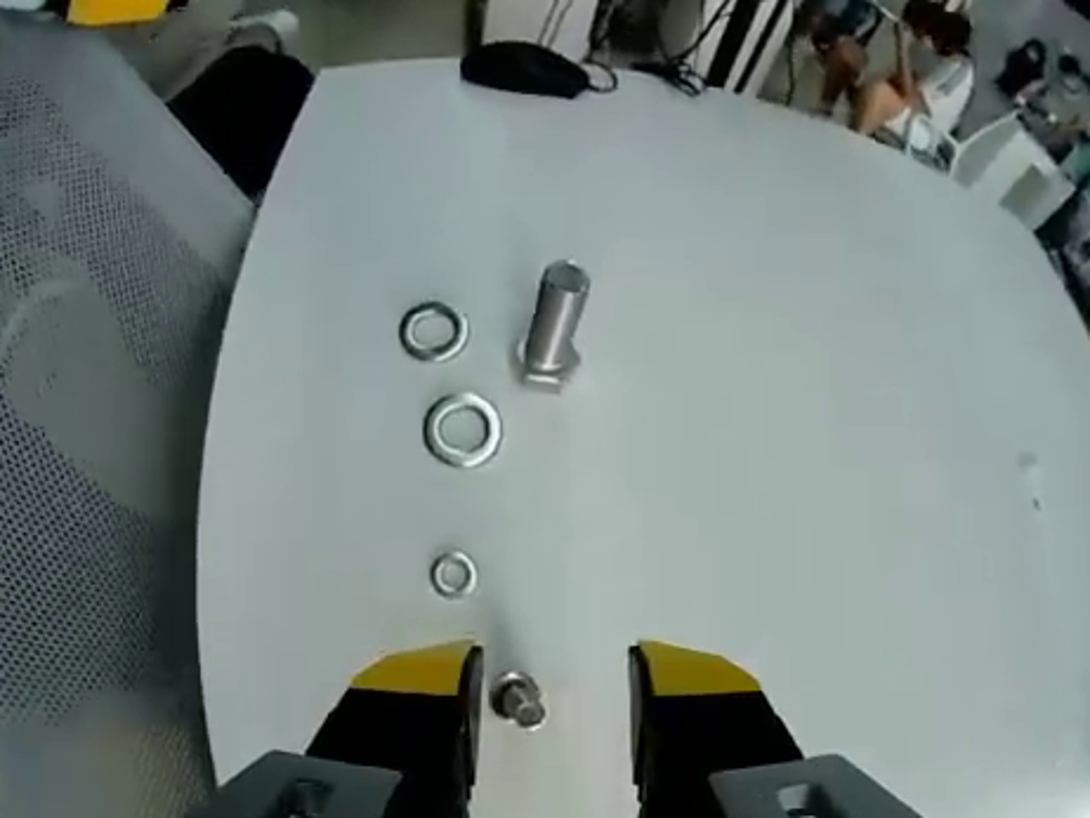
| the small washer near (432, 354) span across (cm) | 3.5 |
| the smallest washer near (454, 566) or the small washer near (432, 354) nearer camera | smallest washer |
